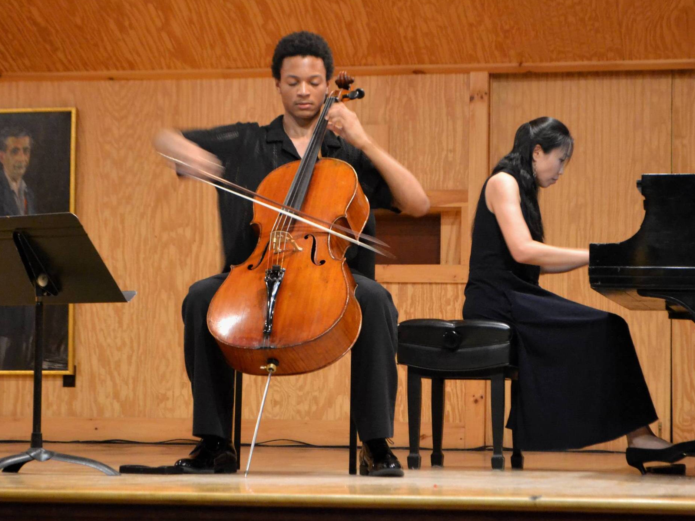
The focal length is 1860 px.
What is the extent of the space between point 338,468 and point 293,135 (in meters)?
1.03

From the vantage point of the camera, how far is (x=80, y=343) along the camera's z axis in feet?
29.1

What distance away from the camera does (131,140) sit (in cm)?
891

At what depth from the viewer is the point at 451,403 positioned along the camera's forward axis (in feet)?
27.4

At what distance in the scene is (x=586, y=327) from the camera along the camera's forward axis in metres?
5.60

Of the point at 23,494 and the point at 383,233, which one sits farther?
the point at 383,233

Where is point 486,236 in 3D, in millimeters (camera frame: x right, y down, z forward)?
(450, -78, 6000)

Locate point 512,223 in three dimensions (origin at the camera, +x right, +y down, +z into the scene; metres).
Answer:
(0.52, -0.12, 5.80)

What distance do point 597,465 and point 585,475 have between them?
1.29 m

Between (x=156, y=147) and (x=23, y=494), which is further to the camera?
(x=156, y=147)

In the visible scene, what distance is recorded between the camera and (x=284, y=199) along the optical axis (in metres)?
4.52

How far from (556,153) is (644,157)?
2.45 metres

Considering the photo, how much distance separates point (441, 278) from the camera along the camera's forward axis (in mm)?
8387

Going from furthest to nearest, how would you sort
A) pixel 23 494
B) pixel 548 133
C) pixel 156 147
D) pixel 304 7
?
pixel 304 7 > pixel 548 133 > pixel 156 147 > pixel 23 494

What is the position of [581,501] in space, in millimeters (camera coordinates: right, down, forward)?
(388, 400, 3085)

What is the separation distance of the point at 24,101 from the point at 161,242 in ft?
3.19

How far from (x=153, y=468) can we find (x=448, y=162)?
4405 mm

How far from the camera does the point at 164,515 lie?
324cm

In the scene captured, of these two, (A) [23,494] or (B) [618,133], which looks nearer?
(A) [23,494]

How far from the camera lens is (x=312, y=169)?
4.61 metres

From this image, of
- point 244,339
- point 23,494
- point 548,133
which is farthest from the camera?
point 548,133

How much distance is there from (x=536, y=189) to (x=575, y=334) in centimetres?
71

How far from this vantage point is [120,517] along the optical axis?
128 inches
